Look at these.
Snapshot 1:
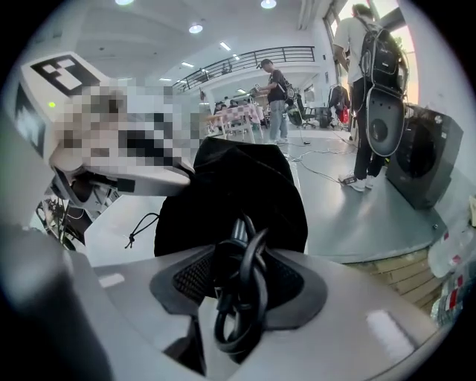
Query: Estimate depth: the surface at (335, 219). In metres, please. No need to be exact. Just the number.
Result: 0.61
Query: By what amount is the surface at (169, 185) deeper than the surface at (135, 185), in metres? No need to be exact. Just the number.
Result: 0.02
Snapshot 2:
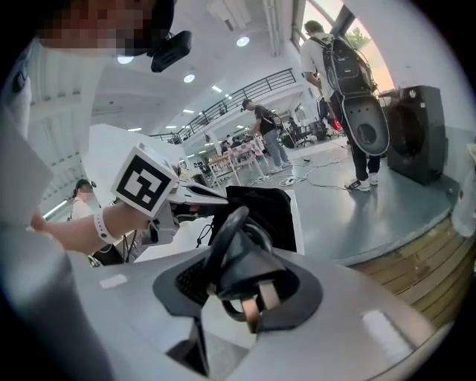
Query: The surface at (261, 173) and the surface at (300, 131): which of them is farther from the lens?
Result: surface at (300, 131)
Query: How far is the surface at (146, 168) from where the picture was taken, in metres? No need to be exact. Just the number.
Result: 0.11
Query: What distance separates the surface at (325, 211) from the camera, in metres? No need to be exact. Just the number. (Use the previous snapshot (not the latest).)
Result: 0.69
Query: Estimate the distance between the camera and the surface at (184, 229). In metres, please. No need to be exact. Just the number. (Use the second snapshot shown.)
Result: 0.49
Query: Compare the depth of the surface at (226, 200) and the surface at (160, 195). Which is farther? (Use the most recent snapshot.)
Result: surface at (226, 200)
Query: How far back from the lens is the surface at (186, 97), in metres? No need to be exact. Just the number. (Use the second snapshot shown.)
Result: 5.02
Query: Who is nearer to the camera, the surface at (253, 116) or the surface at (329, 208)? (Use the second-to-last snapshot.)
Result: surface at (329, 208)
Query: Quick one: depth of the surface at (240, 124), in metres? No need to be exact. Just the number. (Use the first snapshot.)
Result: 1.63
